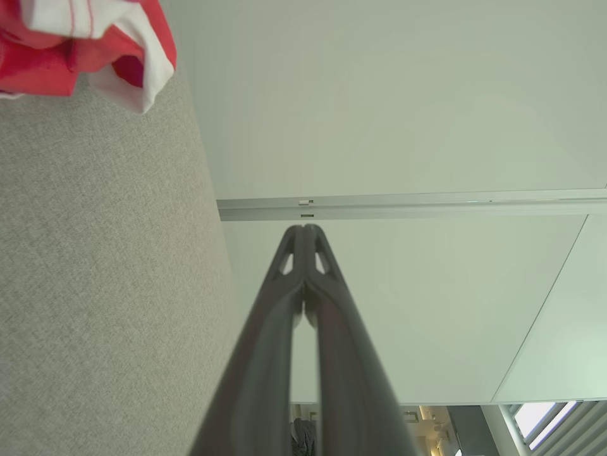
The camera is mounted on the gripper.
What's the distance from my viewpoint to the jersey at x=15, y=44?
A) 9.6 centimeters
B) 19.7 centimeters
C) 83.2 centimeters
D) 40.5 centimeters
A
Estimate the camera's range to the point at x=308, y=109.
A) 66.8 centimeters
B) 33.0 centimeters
A
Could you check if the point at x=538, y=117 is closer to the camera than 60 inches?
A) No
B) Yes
B
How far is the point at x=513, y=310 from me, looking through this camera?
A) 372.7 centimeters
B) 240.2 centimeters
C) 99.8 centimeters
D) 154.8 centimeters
C
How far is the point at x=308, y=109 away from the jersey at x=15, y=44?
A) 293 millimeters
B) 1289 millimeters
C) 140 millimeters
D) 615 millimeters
D
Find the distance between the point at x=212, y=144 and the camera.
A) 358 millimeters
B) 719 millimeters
B
